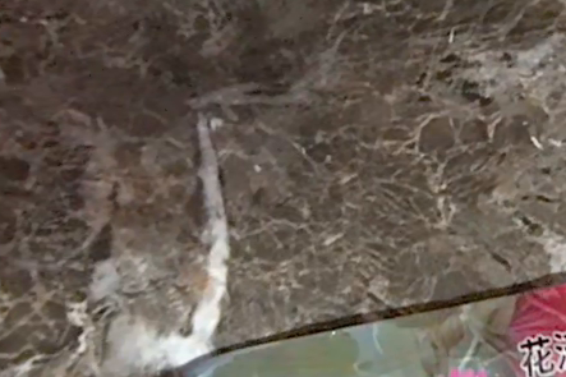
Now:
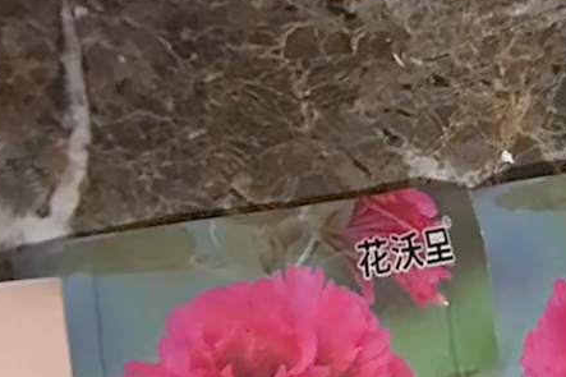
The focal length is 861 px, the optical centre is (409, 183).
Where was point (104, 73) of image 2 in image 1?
[240, 184]
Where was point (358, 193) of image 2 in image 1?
[508, 289]
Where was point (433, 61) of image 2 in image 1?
out of view
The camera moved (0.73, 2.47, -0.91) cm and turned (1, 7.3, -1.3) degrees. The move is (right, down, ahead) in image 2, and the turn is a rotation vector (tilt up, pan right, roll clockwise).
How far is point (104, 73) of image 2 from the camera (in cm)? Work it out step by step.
Match in image 1: (240, 184)
Lens distortion: small, but non-square pixels can throw off triangulation
Depth by eye ≈ 18.7 cm
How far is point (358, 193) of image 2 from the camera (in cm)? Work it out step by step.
Match in image 1: (508, 289)
Lens distortion: small, but non-square pixels can throw off triangulation
Depth by eye ≈ 21.4 cm
